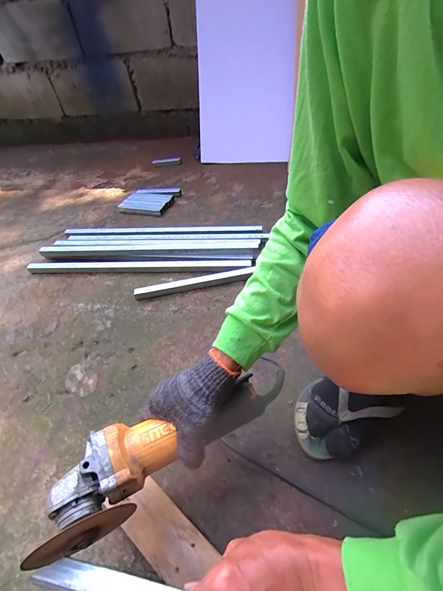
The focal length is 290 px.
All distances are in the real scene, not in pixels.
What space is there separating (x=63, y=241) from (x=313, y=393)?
803 mm

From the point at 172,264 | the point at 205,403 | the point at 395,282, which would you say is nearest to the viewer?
the point at 395,282

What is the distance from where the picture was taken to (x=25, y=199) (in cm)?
112.4

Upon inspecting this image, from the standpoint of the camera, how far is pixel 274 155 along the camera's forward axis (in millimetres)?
1374

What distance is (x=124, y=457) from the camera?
31.0 centimetres

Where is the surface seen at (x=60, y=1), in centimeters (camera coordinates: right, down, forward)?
(-57.6, -105.3, 103.5)

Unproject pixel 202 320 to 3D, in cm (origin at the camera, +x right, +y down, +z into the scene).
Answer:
(-4.1, 5.5, 62.8)

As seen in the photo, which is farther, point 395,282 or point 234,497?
point 234,497

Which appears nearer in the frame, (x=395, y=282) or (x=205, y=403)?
(x=395, y=282)

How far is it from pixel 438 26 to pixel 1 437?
2.362 ft

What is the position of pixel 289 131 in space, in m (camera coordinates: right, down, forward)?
(0.315, -0.764, 1.344)

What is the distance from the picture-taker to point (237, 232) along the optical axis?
0.802 metres

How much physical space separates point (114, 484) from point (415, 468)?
391 mm

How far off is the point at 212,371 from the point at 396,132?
28.6 cm

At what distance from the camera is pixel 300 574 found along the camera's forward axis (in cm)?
24.2

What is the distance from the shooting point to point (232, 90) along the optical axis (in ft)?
3.786

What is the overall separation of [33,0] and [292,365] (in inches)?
58.16

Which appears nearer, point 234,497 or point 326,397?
point 234,497

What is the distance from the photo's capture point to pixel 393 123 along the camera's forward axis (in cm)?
23.1

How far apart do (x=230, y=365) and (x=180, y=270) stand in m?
0.442

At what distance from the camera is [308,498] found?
0.401 meters

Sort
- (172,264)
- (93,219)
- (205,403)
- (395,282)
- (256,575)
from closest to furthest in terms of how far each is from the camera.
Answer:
(395,282) → (256,575) → (205,403) → (172,264) → (93,219)

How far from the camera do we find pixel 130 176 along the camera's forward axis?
1.175 metres
